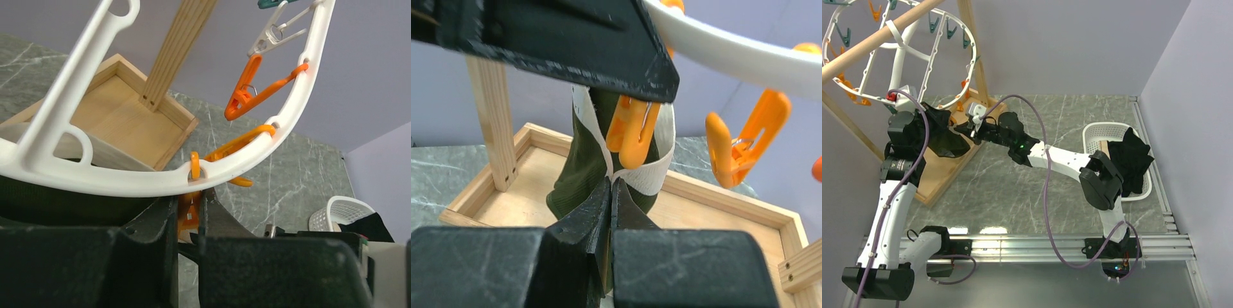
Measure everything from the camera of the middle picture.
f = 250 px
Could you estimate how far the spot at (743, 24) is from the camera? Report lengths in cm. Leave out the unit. 51
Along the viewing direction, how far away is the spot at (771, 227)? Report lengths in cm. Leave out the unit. 51
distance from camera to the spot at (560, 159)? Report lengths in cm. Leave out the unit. 52
